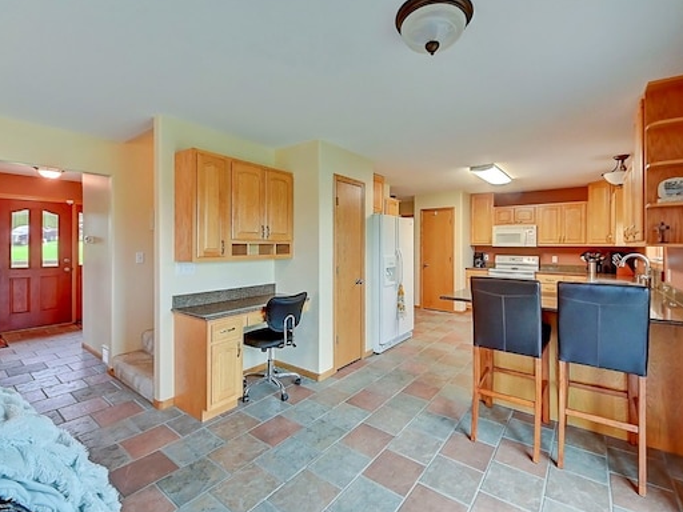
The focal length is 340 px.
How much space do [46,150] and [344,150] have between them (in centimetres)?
278

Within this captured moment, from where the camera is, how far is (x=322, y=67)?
2.08m

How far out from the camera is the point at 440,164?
14.9 feet

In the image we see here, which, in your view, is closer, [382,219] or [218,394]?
[218,394]

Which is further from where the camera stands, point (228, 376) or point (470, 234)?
point (470, 234)

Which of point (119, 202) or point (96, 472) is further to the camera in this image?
point (119, 202)

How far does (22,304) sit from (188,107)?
16.4 feet

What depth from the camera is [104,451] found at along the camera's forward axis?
91.8 inches

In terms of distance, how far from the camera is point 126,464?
2.19 meters

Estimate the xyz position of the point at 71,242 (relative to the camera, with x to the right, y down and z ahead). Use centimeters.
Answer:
(-454, -24, 592)

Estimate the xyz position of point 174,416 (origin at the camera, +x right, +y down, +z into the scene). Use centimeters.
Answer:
(-135, 130, 282)

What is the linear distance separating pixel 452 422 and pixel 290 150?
3038mm

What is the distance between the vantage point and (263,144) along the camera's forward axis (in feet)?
12.2

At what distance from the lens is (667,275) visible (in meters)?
3.31

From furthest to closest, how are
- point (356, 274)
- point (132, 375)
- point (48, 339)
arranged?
1. point (48, 339)
2. point (356, 274)
3. point (132, 375)

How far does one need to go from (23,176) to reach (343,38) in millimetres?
5942

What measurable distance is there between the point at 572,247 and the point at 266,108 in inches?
238

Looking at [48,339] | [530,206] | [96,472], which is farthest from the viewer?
[530,206]

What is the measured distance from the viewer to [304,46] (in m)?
1.85

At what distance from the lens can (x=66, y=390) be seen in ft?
10.8

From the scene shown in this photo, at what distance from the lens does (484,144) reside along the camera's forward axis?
3634 mm

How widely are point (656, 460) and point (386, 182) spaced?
14.5ft

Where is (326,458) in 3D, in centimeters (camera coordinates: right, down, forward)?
(-9, 131, 225)
